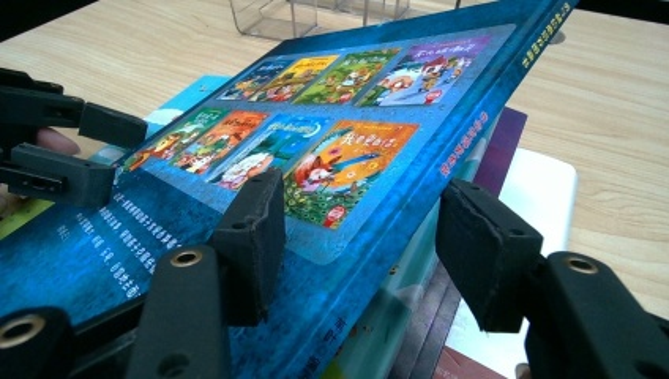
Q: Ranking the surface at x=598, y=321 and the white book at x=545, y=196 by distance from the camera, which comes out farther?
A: It would be the white book at x=545, y=196.
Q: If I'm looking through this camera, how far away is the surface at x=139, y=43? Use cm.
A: It's 39.6 cm away.
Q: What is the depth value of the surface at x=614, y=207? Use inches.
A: Looks like 9.2 in.
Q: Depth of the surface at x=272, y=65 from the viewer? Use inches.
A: It's about 9.9 in away.
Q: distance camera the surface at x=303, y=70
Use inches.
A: The camera is 8.6 in from the surface at x=303, y=70.
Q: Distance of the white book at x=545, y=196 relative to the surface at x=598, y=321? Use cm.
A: Around 16.4 cm.
